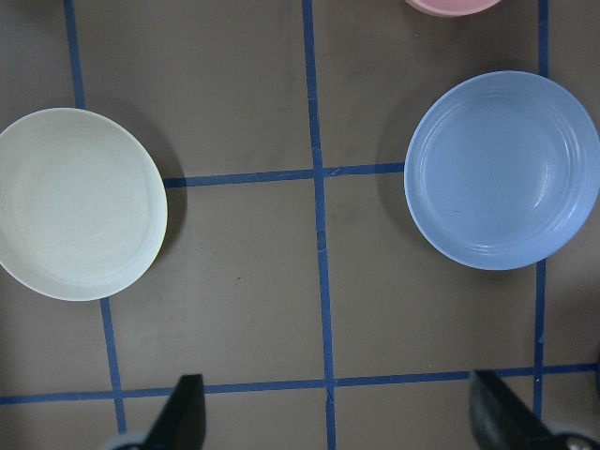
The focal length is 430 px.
Up or down in image to aim the fingers at the blue plate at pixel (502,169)	up
the blue plate along-axis offset from the fingertips	309 mm
left or right from the fingertips to the blue plate	right
